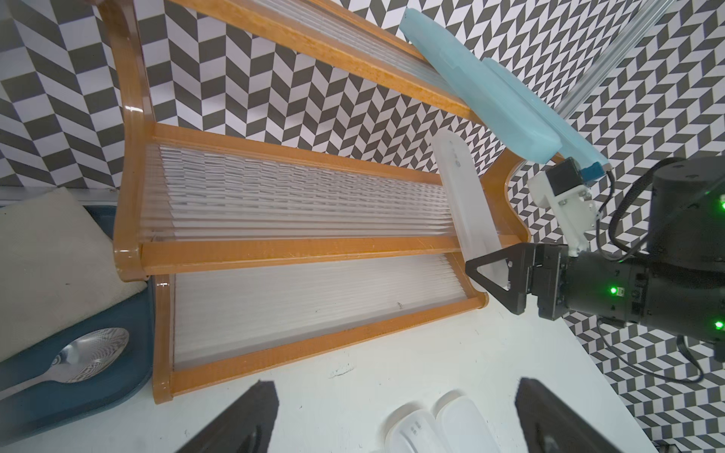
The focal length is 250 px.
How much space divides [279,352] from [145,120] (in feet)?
0.770

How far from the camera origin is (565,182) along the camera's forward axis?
25.6cm

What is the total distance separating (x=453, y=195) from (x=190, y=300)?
1.117 ft

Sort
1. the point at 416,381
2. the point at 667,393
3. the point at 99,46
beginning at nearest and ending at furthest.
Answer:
the point at 99,46, the point at 416,381, the point at 667,393

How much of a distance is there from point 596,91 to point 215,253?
838 mm

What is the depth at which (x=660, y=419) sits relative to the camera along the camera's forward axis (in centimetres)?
57.2

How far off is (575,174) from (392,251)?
0.195m

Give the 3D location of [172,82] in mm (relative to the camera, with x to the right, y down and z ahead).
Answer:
(-236, -167, 284)

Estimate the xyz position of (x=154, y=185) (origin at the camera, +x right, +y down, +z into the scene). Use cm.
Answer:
(-16.9, -3.8, 18.7)

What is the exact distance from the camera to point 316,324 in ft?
1.121

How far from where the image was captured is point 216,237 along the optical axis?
0.636 ft

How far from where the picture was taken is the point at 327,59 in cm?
14.7

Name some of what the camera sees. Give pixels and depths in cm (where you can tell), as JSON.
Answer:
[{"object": "spoon", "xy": [90, 353], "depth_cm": 22.5}, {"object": "frosted white case", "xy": [467, 203], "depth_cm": 33.7}, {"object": "pale cloth", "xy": [51, 255]}]

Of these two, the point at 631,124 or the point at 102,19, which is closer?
the point at 102,19

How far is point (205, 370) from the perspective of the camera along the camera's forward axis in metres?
0.253

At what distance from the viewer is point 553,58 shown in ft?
1.699

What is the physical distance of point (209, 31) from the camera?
10.52 inches

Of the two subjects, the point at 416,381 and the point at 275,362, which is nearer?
the point at 275,362
